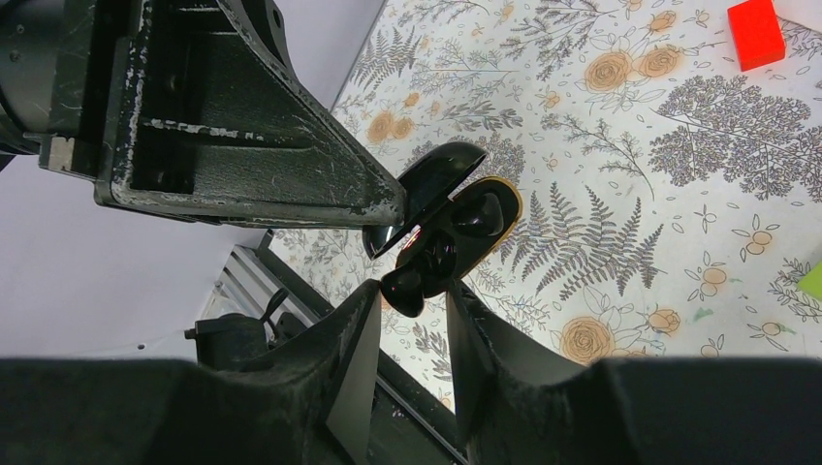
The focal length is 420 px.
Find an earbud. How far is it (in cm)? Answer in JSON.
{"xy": [478, 220], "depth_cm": 14.5}
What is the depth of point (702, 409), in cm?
3.1
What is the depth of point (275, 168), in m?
0.130
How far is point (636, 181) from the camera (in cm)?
33.1
